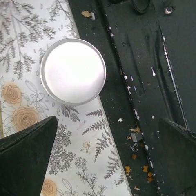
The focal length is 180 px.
Left or right: where is the round white lid at (73, 71) relative to the jaws?
left

Ignoring left-right and up-down, how far ahead of the fingers along the approach axis is the round white lid at (73, 71) (m)? Just the number.
0.097

